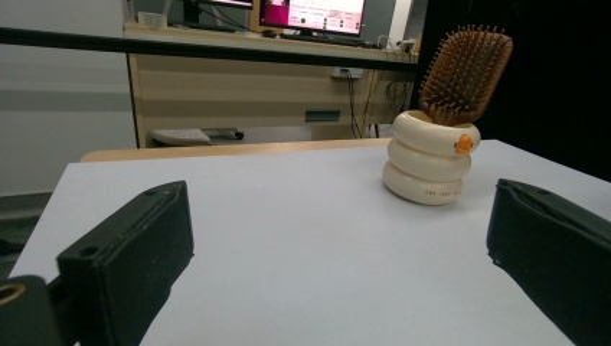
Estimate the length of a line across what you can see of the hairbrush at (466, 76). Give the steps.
True size ≈ 8.0 cm
Opposite edges: (433, 61), (495, 89)
Size in pixels = √((495 − 433)² + (89 − 61)²) = 68 px
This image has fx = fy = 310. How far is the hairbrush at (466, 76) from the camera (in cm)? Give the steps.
Distance from the camera = focal length × true size / size in pixels = 310 × 8.0 / 68 = 36.5 cm
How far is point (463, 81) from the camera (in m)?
0.375
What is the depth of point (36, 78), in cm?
109.4
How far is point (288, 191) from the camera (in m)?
0.379
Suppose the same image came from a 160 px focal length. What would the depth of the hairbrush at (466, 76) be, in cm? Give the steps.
Distance from the camera = focal length × true size / size in pixels = 160 × 8.0 / 68 = 18.8 cm
